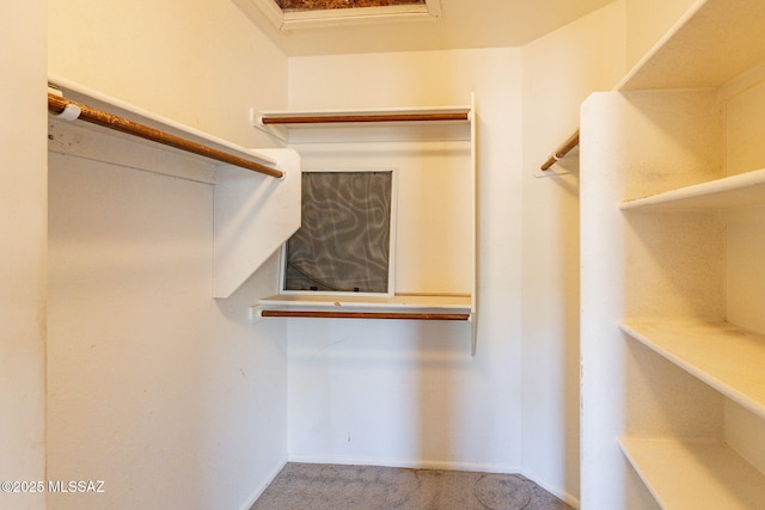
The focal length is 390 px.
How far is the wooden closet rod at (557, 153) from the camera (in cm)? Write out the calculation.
Edges: (579, 133), (541, 171)
Actual size ≈ 20.2 cm
Size in pixels = √((579 − 541)² + (171 − 133)²) = 54 px
Distance from the camera = focal length × actual size / size in pixels = 390 × 20.2 / 54 = 145.9 cm
